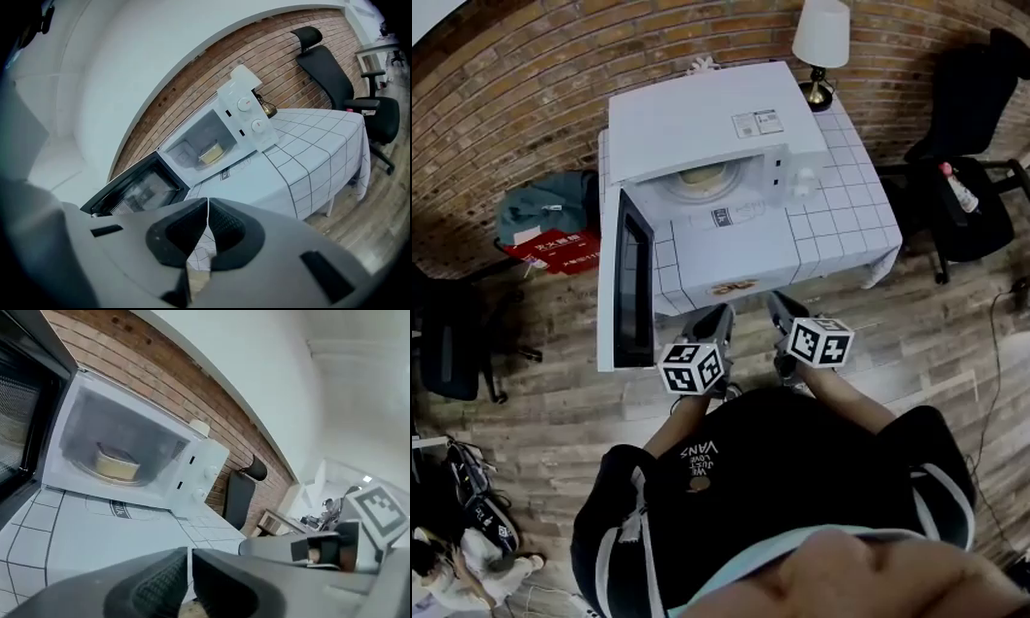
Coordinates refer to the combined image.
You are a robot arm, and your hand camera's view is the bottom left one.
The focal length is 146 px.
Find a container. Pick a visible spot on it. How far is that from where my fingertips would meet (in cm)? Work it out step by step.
Where the fingertips would meet: at (194, 544), depth ≈ 11.0 cm
Container: at (117, 461), depth ≈ 34.7 cm
Ahead = object depth − fingertip depth = 34.7 − 11.0 = 23.7 cm
Right of the fingertips ≈ -17.7 cm
Down from the fingertips ≈ -9.2 cm
Total distance = √(ahead² + right² + down²) = √(23.7² + (-17.7)² + (-9.2)²) = 31.0 cm
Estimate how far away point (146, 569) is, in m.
0.07
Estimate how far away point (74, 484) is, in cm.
27.0
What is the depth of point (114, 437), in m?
0.52
